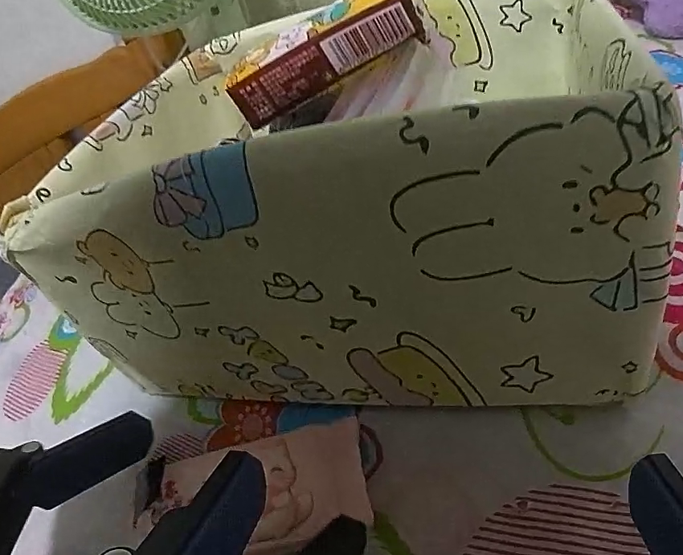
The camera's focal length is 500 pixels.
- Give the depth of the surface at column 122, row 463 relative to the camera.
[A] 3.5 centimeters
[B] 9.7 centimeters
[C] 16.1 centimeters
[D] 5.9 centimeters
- C
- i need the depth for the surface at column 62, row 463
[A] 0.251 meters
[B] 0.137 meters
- B
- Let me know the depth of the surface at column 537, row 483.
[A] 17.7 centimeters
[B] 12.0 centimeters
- B
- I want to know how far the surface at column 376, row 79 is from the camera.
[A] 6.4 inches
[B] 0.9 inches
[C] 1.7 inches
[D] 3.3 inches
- A
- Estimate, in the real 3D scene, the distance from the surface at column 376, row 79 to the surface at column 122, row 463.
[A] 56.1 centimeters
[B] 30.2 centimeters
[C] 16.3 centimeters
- C
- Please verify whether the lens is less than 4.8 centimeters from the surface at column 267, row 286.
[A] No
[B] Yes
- A
